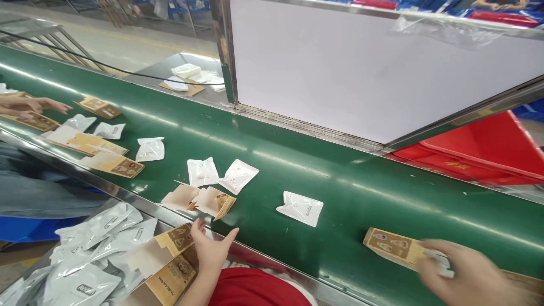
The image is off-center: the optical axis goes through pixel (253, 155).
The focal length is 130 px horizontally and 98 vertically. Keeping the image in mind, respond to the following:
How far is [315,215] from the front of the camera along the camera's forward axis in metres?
0.449

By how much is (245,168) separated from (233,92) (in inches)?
18.47

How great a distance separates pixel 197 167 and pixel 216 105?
0.488m

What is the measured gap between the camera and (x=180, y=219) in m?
0.434

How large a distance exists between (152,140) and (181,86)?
0.487m

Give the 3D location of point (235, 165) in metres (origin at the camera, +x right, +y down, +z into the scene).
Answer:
(-0.065, 0.051, 0.499)

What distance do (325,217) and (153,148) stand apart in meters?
0.737

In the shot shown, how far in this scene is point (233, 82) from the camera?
1.876ft

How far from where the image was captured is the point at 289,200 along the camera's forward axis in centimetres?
44.6

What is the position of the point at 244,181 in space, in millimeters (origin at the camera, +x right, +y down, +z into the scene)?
(-33, 126, 490)

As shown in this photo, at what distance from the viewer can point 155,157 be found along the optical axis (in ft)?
1.821

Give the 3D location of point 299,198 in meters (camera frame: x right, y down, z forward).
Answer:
(0.155, 0.193, 0.453)

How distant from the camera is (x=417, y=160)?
61.5cm

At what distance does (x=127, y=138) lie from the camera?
2.037 feet

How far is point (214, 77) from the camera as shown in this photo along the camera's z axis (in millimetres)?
893

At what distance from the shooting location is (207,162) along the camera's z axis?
20.66 inches
